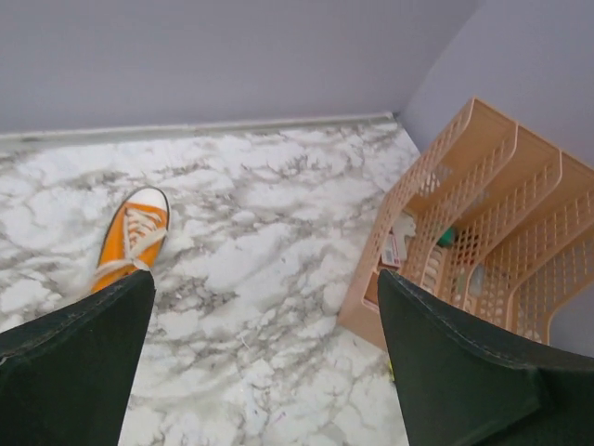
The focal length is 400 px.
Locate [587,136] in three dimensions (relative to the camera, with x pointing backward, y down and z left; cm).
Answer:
(-71.0, -15.1, -50.6)

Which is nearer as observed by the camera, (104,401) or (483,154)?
(104,401)

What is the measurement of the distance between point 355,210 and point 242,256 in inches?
10.32

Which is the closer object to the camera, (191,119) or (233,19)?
(233,19)

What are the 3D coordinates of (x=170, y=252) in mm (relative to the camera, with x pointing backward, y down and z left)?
(-619, 46, 198)

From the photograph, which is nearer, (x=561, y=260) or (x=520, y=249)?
(x=561, y=260)

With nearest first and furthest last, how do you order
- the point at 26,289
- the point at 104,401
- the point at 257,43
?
1. the point at 104,401
2. the point at 26,289
3. the point at 257,43

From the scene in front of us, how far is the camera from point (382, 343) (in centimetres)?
64.3

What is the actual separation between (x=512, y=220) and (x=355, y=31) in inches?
17.24

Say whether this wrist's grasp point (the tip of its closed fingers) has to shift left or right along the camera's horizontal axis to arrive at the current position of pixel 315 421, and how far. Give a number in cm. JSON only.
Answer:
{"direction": "right", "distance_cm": 3.7}

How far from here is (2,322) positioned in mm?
489

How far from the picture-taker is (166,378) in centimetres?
52.2

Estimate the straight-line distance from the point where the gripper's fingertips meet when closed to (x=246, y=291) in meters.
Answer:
0.493

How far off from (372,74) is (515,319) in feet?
1.884

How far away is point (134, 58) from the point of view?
61.1cm

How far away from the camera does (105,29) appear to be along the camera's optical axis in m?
0.555

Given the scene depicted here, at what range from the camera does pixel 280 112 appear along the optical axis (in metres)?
0.860

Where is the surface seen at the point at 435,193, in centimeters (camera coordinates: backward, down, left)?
(-78.1, -5.6, -26.6)

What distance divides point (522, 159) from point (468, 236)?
189mm

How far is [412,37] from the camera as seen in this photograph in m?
0.832

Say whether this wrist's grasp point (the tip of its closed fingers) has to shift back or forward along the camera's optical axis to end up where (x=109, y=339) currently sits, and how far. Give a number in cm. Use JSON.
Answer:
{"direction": "back", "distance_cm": 4.1}

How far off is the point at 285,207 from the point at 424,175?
0.249m

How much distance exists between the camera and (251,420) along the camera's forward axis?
0.531 m

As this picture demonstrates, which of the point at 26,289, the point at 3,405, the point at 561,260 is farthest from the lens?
the point at 561,260

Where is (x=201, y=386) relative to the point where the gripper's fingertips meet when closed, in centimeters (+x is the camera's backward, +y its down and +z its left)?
(-38.3, 20.0, 11.6)

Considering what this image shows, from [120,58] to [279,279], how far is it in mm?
423

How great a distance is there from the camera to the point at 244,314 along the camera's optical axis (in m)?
0.608
